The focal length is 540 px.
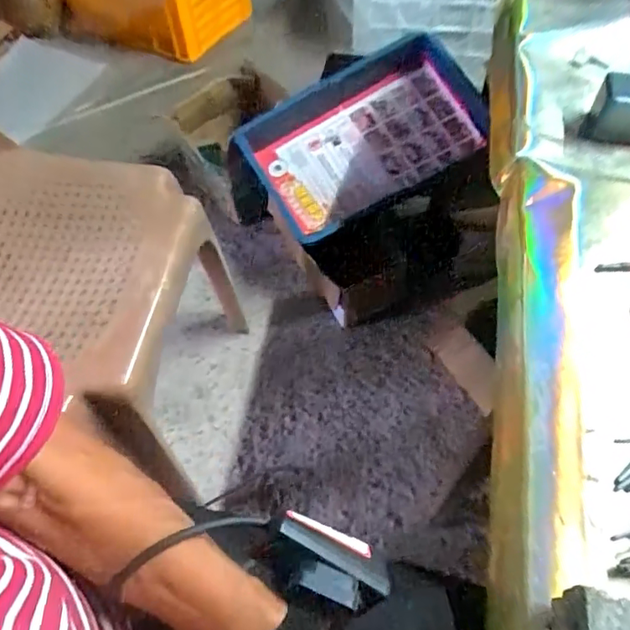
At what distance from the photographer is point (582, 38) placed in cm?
64.8

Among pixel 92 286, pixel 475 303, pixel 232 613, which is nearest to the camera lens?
pixel 232 613

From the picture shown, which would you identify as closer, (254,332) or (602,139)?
(602,139)

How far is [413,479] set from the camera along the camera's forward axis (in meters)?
0.90

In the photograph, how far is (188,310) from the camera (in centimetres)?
113.2

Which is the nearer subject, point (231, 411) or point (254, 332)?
point (231, 411)

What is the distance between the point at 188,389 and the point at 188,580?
768 mm

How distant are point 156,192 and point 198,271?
40.3cm

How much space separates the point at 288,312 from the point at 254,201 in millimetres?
243

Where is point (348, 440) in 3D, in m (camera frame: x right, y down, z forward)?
(0.058, 0.219, 0.937)

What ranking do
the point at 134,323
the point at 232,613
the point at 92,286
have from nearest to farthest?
1. the point at 232,613
2. the point at 134,323
3. the point at 92,286

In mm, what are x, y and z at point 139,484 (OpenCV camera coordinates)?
(-92, 89, 281)

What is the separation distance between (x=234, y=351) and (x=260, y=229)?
289mm

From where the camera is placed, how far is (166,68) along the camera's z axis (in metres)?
1.34

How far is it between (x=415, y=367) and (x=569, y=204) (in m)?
0.52

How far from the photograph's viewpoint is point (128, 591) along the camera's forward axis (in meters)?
0.27

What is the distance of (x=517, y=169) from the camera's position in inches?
21.78

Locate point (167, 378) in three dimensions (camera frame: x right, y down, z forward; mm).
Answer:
(-280, 120, 1017)

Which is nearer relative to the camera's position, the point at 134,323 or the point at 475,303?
the point at 134,323

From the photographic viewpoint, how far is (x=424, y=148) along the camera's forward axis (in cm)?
102.2

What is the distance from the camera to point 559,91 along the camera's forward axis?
0.59 metres

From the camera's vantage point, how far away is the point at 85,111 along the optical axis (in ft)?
4.67

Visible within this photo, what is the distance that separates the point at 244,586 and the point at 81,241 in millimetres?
567
